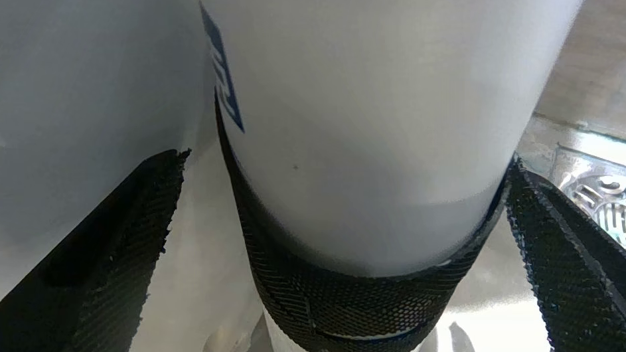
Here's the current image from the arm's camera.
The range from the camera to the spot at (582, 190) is 28.3 cm.
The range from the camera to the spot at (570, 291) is 8.8 cm.
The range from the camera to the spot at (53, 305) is 7.0 cm.
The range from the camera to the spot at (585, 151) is 30.4 cm.
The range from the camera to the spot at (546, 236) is 9.9 cm.
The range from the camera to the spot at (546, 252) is 9.8 cm.
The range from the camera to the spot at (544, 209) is 10.1 cm.
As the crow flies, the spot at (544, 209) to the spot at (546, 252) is 1.0 cm.
